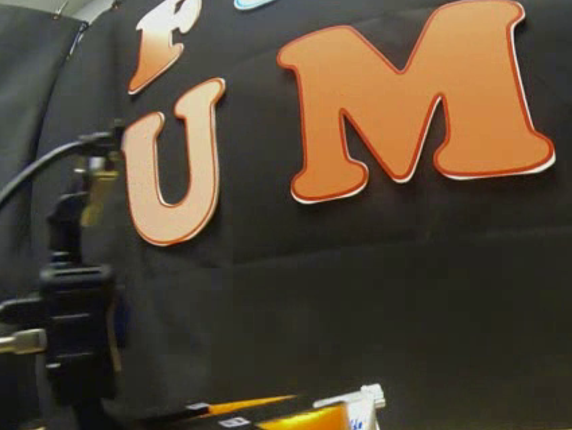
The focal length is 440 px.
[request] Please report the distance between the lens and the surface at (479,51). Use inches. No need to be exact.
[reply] 18 inches
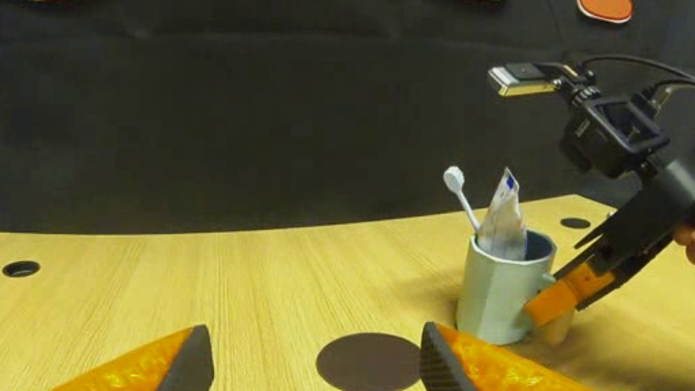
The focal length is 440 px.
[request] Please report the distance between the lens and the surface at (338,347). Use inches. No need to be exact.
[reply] 15 inches
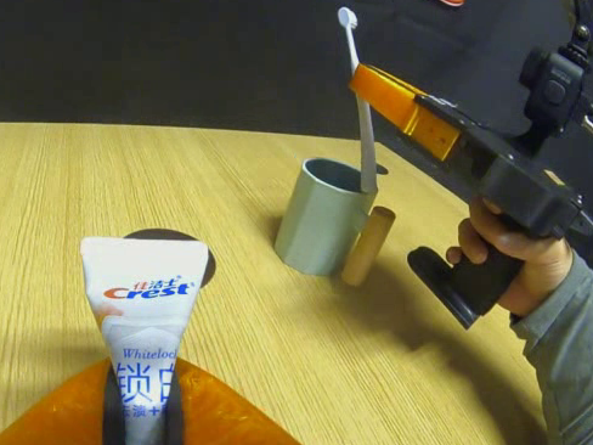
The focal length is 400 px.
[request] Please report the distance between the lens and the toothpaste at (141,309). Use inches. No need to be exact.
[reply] 5 inches
